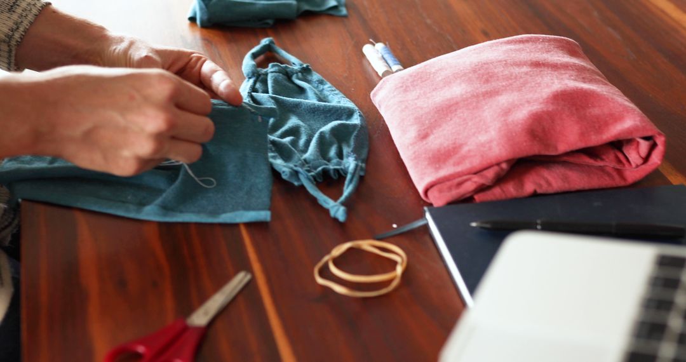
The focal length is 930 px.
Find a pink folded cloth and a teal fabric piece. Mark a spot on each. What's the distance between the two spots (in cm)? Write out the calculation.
Pink folded cloth: at (515, 123), depth ~ 79.5 cm
Teal fabric piece: at (308, 126), depth ~ 88.1 cm
Gap in the image plane ~ 18.0 cm
Depth gap = 88.1 - 79.5 = 8.6 cm
Total distance = sqrt(gap in the image plane**2 + depth gap**2) = sqrt(18.0**2 + 8.6**2) = 19.9 cm
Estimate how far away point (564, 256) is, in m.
0.635
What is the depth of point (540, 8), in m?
1.096
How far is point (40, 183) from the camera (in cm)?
80.8
